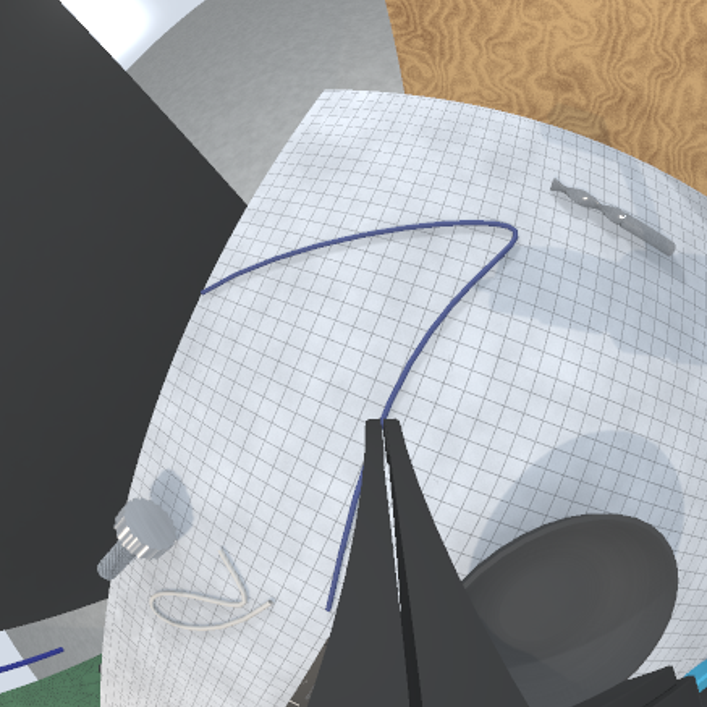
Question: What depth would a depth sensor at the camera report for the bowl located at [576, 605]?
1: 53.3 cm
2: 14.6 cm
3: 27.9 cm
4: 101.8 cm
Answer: 2

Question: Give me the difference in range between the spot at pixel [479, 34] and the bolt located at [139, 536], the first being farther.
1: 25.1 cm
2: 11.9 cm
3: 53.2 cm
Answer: 2

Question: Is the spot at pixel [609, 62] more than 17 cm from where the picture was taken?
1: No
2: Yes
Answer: 2

